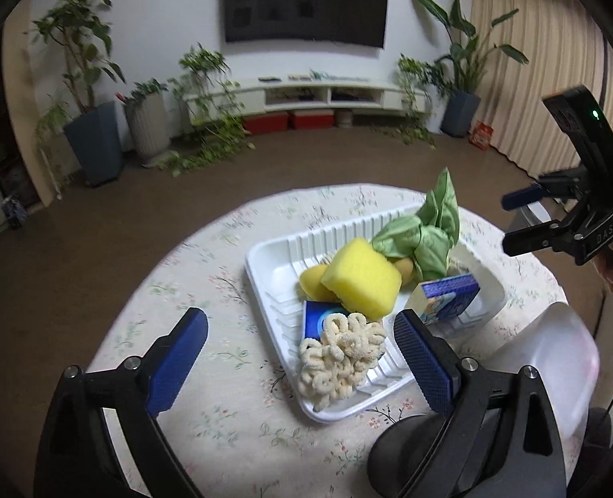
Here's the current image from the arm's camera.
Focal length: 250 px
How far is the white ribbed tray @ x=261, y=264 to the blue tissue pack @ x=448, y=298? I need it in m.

approx 0.194 m

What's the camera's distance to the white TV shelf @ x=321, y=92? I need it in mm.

Estimated at 1620 mm.

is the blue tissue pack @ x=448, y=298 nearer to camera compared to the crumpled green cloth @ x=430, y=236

Yes.

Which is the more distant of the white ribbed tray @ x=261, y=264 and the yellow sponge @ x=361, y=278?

The white ribbed tray is farther.

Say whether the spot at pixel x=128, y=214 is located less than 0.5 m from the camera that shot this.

No.

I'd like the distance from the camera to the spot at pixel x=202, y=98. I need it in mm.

Roughly 1213 mm.

